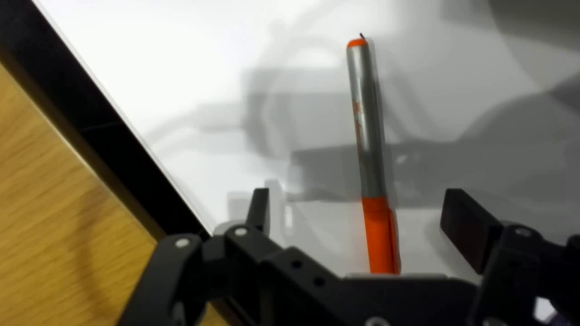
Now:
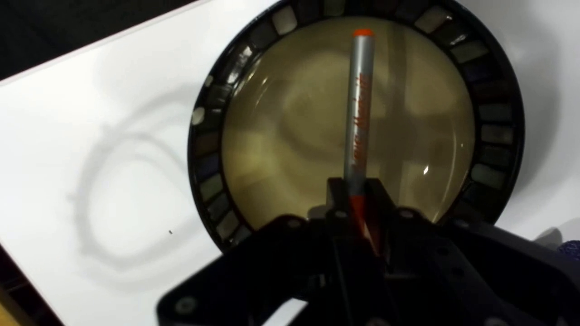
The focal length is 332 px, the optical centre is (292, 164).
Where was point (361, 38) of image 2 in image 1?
moved
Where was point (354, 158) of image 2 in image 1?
moved
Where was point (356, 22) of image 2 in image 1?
out of view
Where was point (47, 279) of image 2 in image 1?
[180, 158]
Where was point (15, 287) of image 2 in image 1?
[139, 177]
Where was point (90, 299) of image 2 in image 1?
[244, 188]
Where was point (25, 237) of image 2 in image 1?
[142, 85]
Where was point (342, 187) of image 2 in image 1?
on the gripper
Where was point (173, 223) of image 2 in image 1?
[374, 20]
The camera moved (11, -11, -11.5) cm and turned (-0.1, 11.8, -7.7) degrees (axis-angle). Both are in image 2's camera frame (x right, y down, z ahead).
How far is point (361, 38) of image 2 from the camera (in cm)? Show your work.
Same point in image 1: it moved, so can't triangulate
Depth by eye ~ 15.6 cm
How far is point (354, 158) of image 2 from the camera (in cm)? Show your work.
Same point in image 1: it moved, so can't triangulate
Depth by eye ~ 16.9 cm
